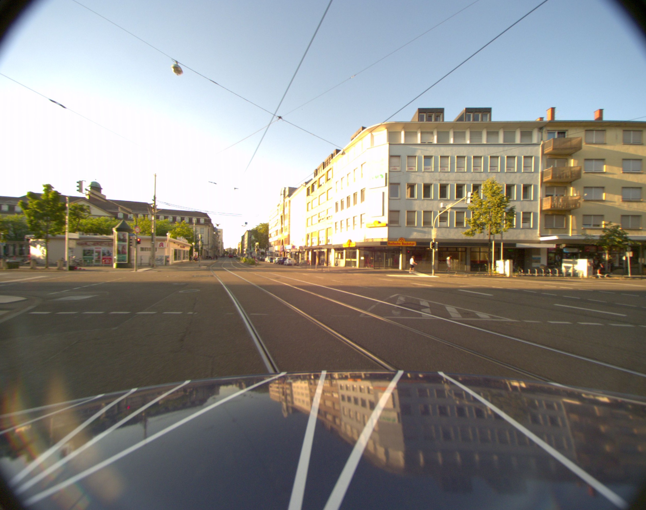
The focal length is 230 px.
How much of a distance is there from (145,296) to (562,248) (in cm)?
3686

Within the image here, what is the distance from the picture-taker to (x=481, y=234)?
25.0 meters

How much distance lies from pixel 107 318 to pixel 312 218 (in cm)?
3973

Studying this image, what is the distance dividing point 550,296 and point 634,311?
8.42 feet

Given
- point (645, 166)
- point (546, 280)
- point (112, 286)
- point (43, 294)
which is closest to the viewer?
point (43, 294)

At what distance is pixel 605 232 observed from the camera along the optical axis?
2099 cm

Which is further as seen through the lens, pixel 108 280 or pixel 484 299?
pixel 108 280

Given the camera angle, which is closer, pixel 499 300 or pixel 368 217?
pixel 499 300

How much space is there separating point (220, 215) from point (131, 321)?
26.0 meters

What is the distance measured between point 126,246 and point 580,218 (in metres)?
49.8

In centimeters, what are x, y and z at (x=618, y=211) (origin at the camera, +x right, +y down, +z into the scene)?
(3196, -496, 2466)

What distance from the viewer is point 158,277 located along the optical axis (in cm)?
1594

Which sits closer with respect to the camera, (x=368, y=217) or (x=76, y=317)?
(x=76, y=317)

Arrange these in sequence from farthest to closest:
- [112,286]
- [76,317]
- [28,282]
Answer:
[28,282] → [112,286] → [76,317]

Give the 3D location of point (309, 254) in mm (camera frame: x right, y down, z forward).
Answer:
(-3137, -672, 47191)

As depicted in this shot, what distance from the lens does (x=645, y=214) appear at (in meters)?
24.6

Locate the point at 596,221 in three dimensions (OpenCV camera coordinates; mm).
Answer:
(29830, -3934, 24827)

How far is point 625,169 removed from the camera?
974 inches

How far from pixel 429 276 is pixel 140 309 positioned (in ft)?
67.1

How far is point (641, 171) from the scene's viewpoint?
80.8 ft

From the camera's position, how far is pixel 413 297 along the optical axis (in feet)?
30.7

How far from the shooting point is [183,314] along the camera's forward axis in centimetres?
635

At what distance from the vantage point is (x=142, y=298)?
8796 mm
